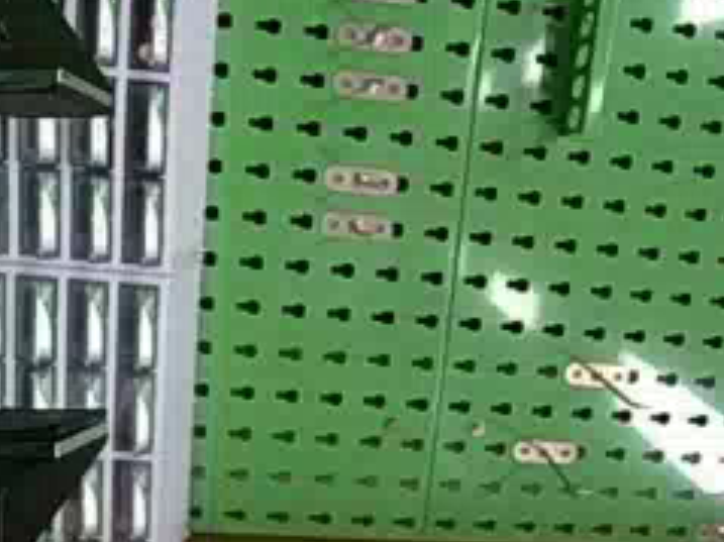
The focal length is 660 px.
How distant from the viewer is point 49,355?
0.620 metres

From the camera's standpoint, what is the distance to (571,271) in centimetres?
80.6

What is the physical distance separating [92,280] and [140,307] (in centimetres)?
5.0

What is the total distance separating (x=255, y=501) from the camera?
2.781ft

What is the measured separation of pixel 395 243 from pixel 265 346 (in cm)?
20.3

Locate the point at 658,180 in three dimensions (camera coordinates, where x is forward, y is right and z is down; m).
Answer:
(0.788, 0.366, -0.112)

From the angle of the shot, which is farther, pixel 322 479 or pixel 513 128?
pixel 322 479

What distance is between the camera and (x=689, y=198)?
0.794 metres

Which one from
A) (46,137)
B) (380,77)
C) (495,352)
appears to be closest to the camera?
(46,137)

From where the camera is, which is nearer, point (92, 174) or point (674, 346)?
point (92, 174)

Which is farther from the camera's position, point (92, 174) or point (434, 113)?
point (434, 113)

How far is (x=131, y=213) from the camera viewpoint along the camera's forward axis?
0.615 m

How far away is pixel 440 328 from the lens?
32.06 inches

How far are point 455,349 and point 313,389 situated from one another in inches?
7.27

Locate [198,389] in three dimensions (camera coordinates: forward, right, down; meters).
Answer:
(0.823, -0.202, 0.147)

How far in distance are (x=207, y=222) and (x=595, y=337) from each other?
1.655 feet

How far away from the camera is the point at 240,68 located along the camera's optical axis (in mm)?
749

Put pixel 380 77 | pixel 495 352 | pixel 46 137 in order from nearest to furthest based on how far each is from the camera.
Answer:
pixel 46 137
pixel 380 77
pixel 495 352

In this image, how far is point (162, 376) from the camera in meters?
0.638

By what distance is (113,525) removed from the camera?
652 mm

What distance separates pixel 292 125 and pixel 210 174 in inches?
4.37

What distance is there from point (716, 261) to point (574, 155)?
9.17 inches

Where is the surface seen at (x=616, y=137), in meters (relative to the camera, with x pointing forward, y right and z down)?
(0.777, 0.309, -0.162)
